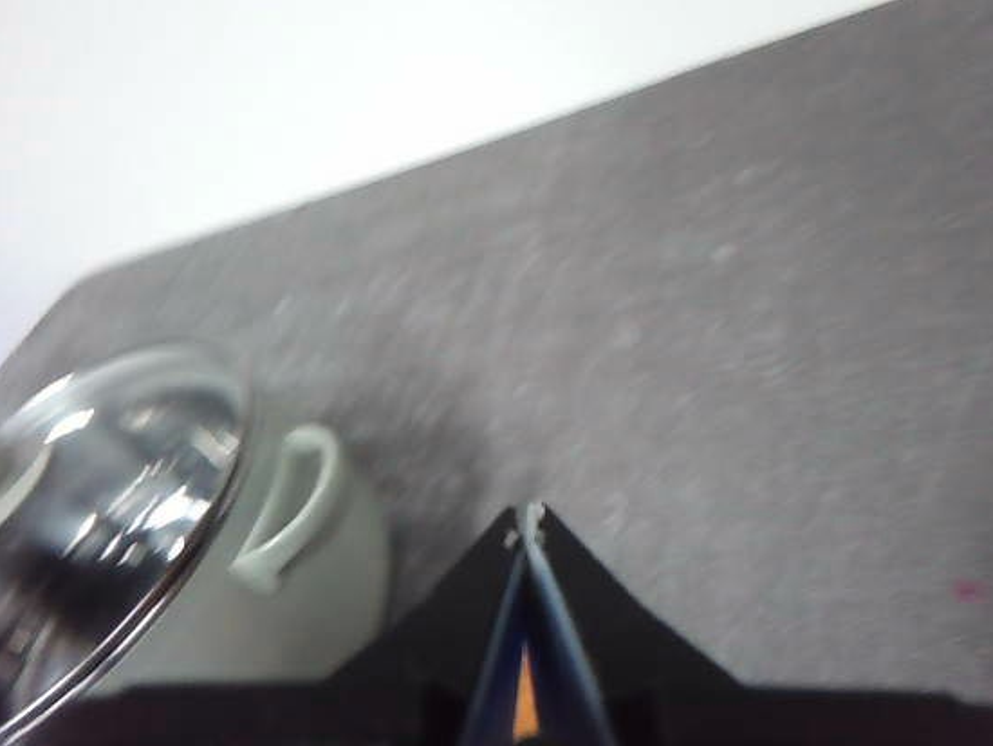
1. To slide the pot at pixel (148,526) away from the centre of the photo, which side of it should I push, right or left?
right
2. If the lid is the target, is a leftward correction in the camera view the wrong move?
no
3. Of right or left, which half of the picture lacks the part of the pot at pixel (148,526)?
right
